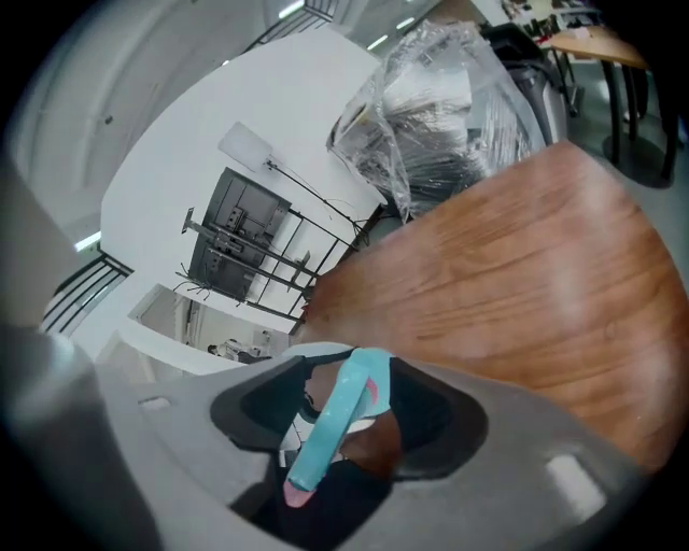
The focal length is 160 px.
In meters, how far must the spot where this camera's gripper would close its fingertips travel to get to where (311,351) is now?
0.096

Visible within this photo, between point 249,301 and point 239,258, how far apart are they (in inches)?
18.50

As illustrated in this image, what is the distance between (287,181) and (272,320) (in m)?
1.845

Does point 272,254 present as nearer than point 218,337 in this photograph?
Yes

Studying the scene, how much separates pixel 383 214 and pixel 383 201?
0.237 meters

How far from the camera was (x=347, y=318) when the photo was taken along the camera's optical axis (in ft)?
1.580

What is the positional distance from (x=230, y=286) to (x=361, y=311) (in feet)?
5.096

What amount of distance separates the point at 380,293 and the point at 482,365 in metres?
0.273

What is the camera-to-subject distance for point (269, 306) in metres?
1.899

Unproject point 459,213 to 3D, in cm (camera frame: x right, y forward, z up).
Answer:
(25.1, 30.8, 13.6)

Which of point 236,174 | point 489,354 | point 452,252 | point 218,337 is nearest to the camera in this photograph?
point 489,354

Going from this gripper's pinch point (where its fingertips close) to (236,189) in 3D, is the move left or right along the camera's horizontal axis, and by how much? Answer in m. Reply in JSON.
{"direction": "left", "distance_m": 0.914}

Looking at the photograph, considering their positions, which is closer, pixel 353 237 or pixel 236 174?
pixel 236 174

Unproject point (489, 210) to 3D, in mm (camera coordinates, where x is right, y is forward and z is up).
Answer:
(285, 251, 129)

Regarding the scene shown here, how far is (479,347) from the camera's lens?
19.2 cm

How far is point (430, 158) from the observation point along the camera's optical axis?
39.0 cm

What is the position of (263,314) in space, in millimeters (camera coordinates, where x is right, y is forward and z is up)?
(-1171, 2124, -566)

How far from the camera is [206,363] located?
133.0cm

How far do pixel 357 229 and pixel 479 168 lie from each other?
1.449 metres

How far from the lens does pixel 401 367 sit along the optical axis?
0.092 m

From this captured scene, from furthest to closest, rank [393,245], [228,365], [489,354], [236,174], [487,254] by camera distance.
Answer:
[228,365] → [236,174] → [393,245] → [487,254] → [489,354]

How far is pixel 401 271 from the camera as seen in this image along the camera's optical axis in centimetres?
38.6

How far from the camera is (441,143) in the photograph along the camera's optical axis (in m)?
0.326

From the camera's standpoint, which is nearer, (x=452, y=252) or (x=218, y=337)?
(x=452, y=252)

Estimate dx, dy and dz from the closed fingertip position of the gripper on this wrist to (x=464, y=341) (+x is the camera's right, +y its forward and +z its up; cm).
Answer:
(19.4, 10.7, -5.3)

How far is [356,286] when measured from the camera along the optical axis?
1.663ft

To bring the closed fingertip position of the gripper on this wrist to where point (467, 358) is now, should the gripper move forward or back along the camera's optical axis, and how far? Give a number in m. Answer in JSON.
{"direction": "forward", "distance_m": 0.091}
